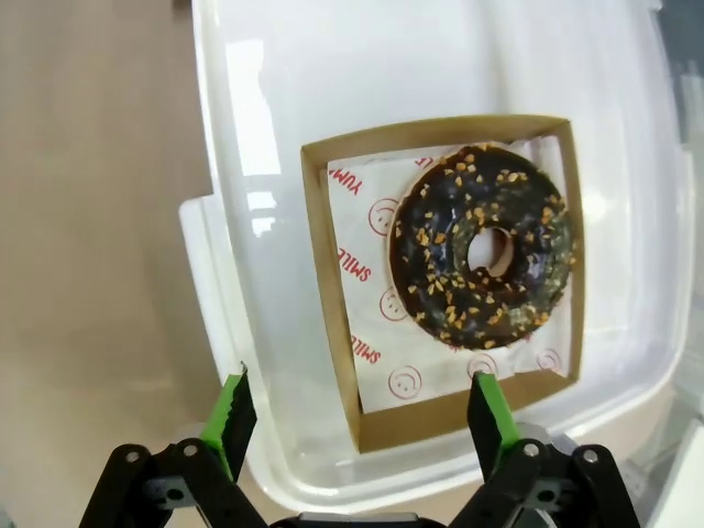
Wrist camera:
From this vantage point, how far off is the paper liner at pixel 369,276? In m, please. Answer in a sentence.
Looking through the camera, the paper liner at pixel 369,276 is about 0.192 m away.
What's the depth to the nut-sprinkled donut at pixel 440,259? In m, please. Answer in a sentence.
The nut-sprinkled donut at pixel 440,259 is at a depth of 0.163 m.
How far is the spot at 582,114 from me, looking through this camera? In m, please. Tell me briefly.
The spot at 582,114 sits 0.196 m from the camera.
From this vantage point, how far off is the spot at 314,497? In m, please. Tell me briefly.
The camera depth at the spot at 314,497 is 0.204 m.
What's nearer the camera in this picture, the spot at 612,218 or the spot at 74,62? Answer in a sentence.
Between the spot at 612,218 and the spot at 74,62, the one more in the foreground is the spot at 74,62.
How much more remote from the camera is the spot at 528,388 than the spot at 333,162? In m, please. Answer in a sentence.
The depth of the spot at 528,388 exceeds that of the spot at 333,162 by 0.032 m.
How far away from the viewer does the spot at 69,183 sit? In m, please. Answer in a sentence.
In this image, the depth of the spot at 69,183 is roughly 0.168 m.
